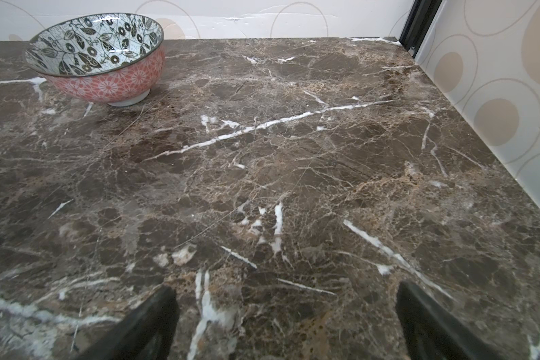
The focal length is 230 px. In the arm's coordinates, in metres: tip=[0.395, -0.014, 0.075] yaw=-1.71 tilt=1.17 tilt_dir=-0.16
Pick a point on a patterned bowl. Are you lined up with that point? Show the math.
Patterned bowl: pixel (99, 54)
Spot straight below the gripper: (283, 322)
Gap right in the image ≈ -0.219 m
Gap up in the image ≈ 0.236 m
Image right, in the arm's axes = (cos(yaw), sin(yaw)) = (cos(-1.71), sin(-1.71)) = (-0.139, -0.990)
Image up, in the arm's axes = (-sin(yaw), cos(yaw)) = (0.990, -0.139)
Move = gap right × image right + gap up × image up = -0.219 × (-0.139, -0.990) + 0.236 × (0.990, -0.139) = (0.264, 0.184) m
Goal = tip + move = (0.395, -0.014) + (0.264, 0.184) = (0.659, 0.170) m
Length of the move = √(0.264² + 0.184²) = 0.322 m
Lined up (within 0.02 m)? 0.322 ≥ 0.02, so no
